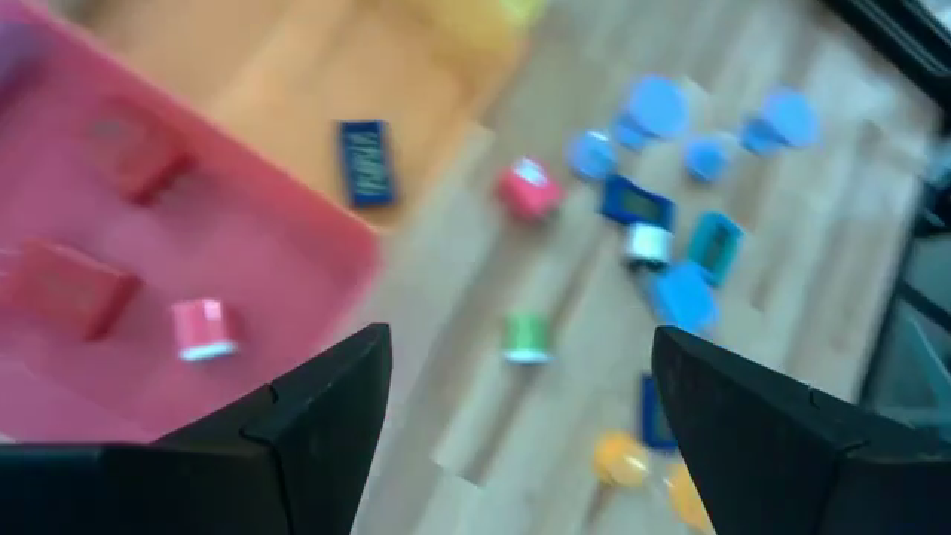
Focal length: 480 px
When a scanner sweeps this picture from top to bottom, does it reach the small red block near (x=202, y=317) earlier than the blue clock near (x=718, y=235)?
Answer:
no
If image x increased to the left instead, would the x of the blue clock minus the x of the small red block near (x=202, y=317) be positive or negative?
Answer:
negative
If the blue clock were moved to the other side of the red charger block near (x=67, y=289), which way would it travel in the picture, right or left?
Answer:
left
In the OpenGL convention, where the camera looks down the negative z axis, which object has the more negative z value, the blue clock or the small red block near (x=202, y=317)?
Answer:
the blue clock
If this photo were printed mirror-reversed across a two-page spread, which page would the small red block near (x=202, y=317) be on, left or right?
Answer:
right
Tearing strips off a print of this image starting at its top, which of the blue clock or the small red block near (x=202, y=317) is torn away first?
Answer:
the blue clock
